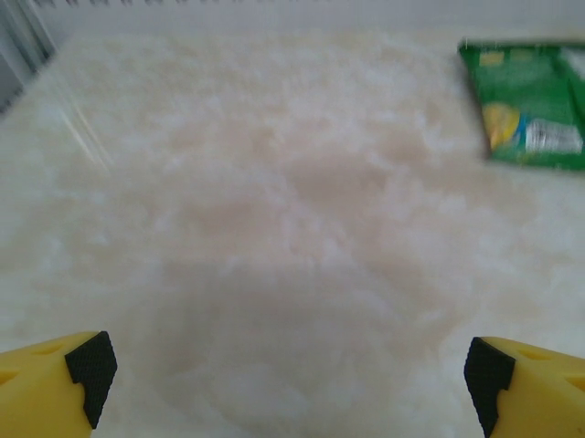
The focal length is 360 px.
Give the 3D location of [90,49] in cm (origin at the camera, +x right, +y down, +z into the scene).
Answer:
(-21.8, -19.3, 39.7)

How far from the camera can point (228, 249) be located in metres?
0.226

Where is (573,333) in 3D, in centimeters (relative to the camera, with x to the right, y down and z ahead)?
(14.9, 5.8, 18.5)

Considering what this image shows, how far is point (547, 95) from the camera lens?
26.6 cm

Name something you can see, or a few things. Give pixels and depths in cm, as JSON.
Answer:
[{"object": "green snack packet", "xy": [530, 110], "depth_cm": 25.9}]

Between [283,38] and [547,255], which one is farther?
[283,38]

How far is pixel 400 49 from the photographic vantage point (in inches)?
14.46

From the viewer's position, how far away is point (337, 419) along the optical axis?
0.165 metres

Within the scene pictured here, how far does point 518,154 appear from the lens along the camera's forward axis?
24.7 centimetres

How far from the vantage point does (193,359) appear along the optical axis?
0.185 m

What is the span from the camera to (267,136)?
291 millimetres

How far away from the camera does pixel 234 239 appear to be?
0.755 ft

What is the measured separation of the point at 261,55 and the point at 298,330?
0.295 m

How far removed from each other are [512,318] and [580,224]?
0.091 meters

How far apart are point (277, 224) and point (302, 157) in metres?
0.066

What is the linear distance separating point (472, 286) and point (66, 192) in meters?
0.281

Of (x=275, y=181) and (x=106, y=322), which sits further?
(x=275, y=181)

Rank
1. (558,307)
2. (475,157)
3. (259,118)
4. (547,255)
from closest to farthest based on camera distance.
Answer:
1. (558,307)
2. (547,255)
3. (475,157)
4. (259,118)
